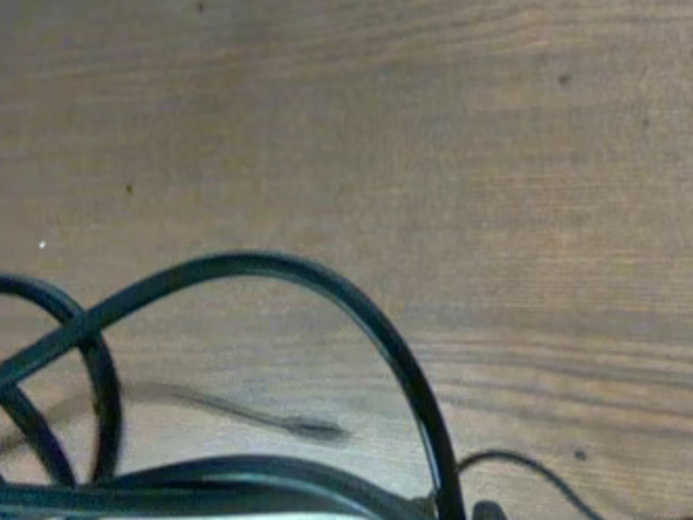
[request] Give me the range from the camera to the surface at column 293, row 322. In millimeters, please. Tell me briefly.
[reply] It's about 358 millimetres away.
[request] What is the distance between the camera and the surface at column 218, row 222? In millimeters, please. Tell me briefly.
[reply] Its depth is about 388 millimetres.
[request] between the surface at column 332, row 437 and the surface at column 138, row 161 which is further from camera
Tell me briefly.
[reply] The farther one is the surface at column 138, row 161.
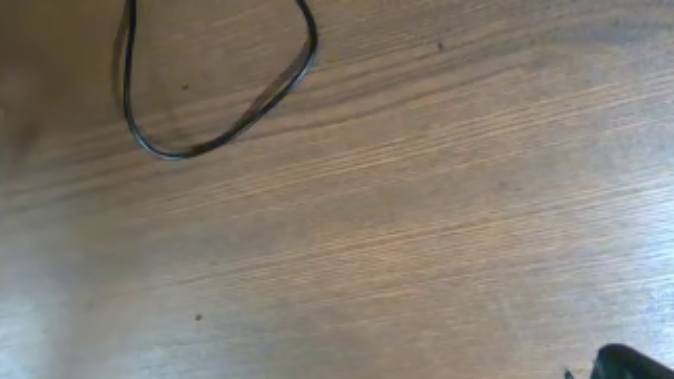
[request] Give me the range from the camera to the surface at column 107, row 310. In millimeters, please. Tell me briefly.
[reply] It's about 429 millimetres away.
[request] What is the distance between the camera and the surface at column 214, row 147? In millimeters, please. Tell me briefly.
[reply] Its depth is about 376 millimetres.
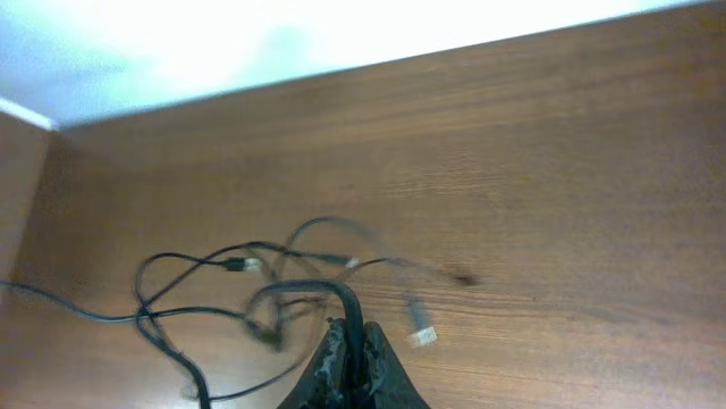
[request] Give me the range from the camera to the surface at column 224, row 140. In millimeters, please. Tell me briefly.
[reply] It's about 732 millimetres away.
[request] What is the distance between the camera and the surface at column 382, row 374? In millimeters, please. Tell me briefly.
[reply] Its depth is about 65 millimetres.
